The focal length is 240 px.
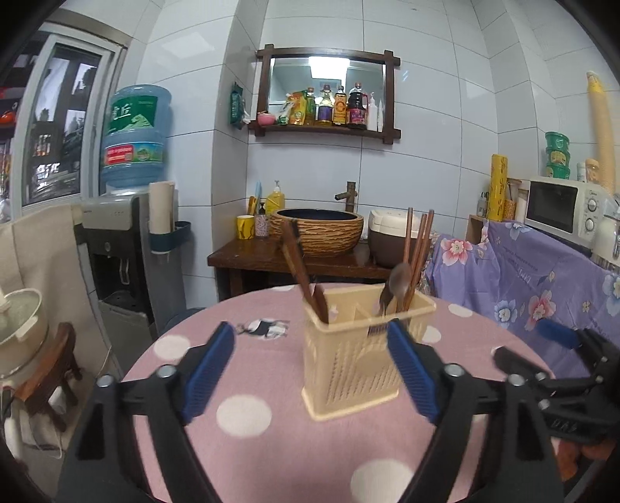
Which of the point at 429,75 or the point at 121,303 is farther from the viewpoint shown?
the point at 429,75

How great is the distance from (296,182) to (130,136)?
2.729ft

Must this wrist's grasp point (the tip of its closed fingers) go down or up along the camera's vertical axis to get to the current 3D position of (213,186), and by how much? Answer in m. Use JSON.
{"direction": "up", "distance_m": 0.316}

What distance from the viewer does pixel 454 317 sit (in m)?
0.50

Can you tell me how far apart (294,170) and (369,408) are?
3.685ft

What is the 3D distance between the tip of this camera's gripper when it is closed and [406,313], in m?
0.14

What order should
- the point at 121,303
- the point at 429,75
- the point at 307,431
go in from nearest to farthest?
the point at 307,431, the point at 121,303, the point at 429,75

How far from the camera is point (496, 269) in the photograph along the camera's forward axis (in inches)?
31.62

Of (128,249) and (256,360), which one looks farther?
(128,249)

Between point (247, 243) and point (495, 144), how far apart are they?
1565 mm

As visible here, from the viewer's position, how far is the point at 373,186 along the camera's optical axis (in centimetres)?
116.7

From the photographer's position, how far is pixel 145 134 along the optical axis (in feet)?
1.91

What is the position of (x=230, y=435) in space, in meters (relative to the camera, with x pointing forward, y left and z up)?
(0.215, 0.096, -0.211)

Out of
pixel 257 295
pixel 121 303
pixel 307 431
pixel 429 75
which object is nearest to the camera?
pixel 307 431

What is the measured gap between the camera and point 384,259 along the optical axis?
2.639 feet

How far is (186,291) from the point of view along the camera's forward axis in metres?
0.97

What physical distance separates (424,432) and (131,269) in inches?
34.98

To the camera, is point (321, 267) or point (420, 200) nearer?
point (321, 267)

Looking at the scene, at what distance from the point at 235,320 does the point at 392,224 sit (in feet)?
1.86

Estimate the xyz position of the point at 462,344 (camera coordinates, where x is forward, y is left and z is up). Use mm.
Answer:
(393, -311, -174)

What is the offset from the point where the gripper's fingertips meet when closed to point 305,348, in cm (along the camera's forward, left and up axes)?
(13.1, 0.6, -6.8)

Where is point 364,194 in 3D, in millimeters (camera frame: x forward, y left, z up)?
(1184, -279, 337)

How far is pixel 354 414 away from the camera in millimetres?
261

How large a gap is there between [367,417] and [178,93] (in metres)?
1.18

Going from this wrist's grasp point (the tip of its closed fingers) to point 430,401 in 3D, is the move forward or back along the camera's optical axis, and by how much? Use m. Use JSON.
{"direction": "back", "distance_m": 0.065}

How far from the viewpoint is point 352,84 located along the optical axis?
100.2 cm

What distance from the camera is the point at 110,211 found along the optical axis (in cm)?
56.1
